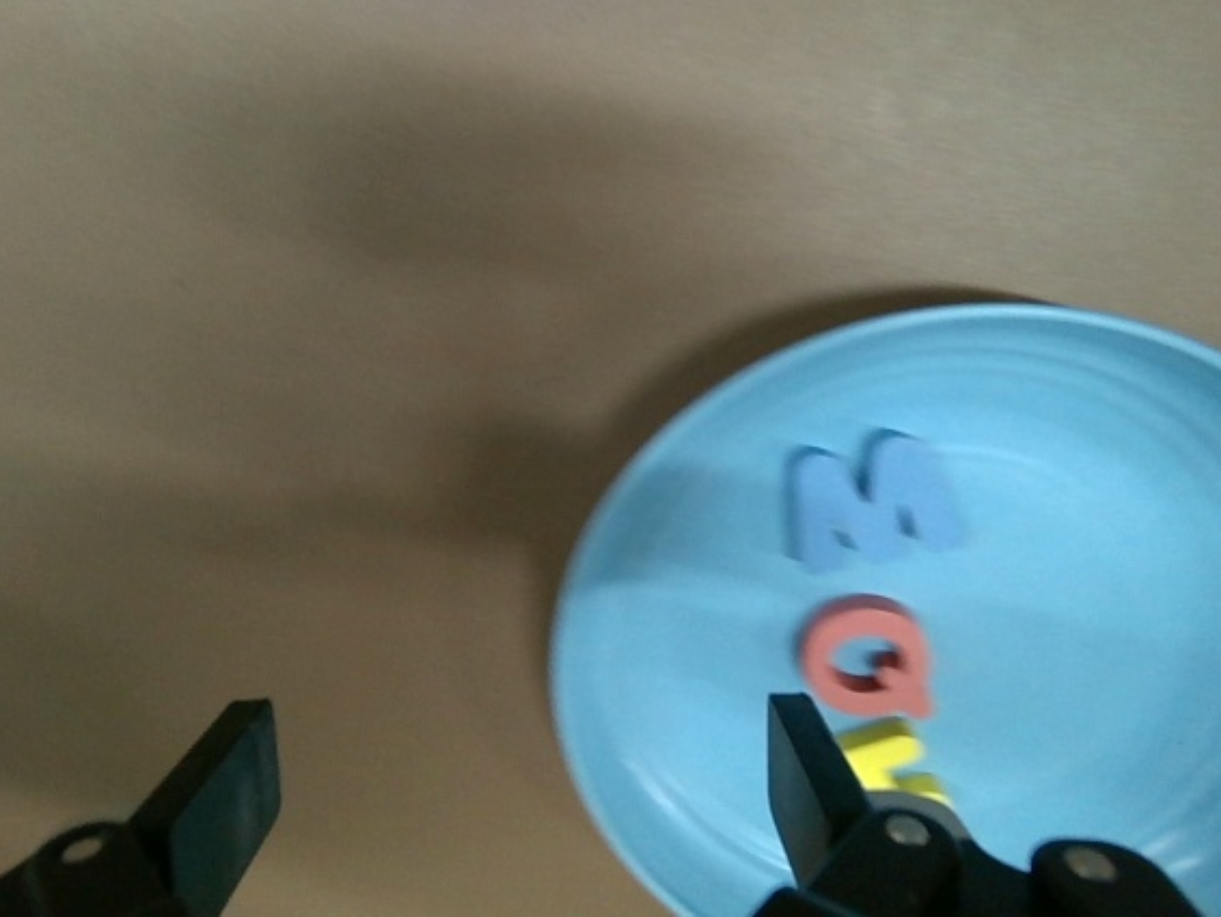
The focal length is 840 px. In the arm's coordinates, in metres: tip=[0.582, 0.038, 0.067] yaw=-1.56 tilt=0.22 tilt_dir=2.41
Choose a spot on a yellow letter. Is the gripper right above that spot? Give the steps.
Yellow letter: at (889, 762)
Where the gripper would land: (560, 593)
Gap right in the picture ≈ 0.086 m
Gap up in the picture ≈ -0.054 m
Picture right, in the arm's axes = (cos(yaw), sin(yaw)) = (cos(-1.56), sin(-1.56)) = (0.011, -1.000)
Picture up, in the arm's axes = (-sin(yaw), cos(yaw)) = (1.000, 0.011)
Move = gap right × picture right + gap up × picture up = 0.086 × (0.011, -1.000) + (-0.054) × (1.000, 0.011) = (-0.053, -0.087) m
New position = tip + move = (0.582, 0.038) + (-0.053, -0.087) = (0.529, -0.049) m
Distance to move = √((-0.053)² + (-0.087)²) = 0.102 m
Lined up (within 0.02 m)? 0.102 ≥ 0.02, so no
